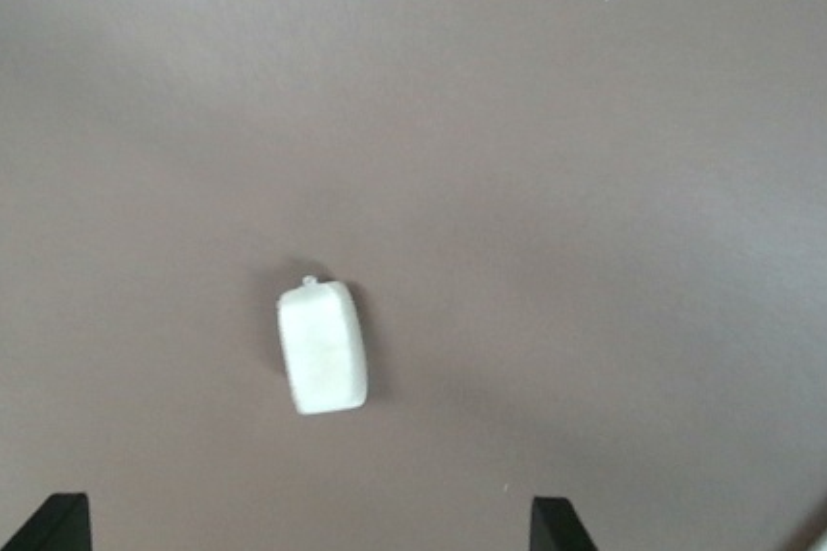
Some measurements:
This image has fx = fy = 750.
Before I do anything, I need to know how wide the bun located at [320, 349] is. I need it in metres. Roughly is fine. around 0.04 metres
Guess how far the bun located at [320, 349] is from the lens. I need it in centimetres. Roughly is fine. around 37 centimetres
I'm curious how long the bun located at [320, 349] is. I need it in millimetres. around 68 millimetres
